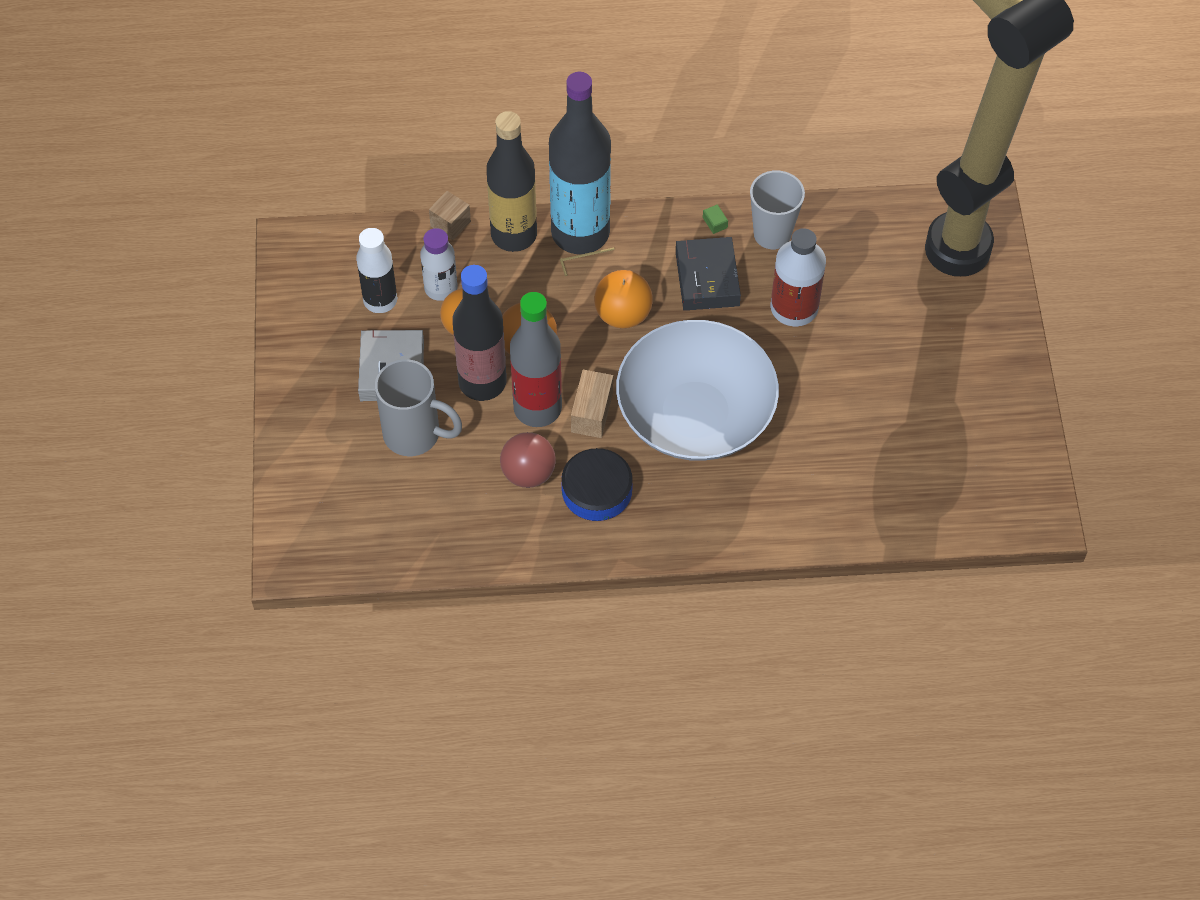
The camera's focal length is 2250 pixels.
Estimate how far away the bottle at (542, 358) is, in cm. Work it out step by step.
Real size ≈ 5.8 cm
Edge pixels: (511, 360), (560, 358)
Size in the image = √((560 - 511)² + (360 - 358)²) = 49 px
Distance from the camera = focal length · real size / size in the image = 2250 · 5.8 / 49 = 266.3 cm
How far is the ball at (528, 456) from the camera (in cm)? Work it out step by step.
Real size ≈ 6.5 cm
Edge pixels: (528, 432), (528, 487)
Size in the image = 487 - 432 = 55 px
Distance from the camera = focal length · real size / size in the image = 2250 · 6.5 / 55 = 265.9 cm
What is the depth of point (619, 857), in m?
3.231
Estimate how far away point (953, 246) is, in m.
2.844
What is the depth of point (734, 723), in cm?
333.4
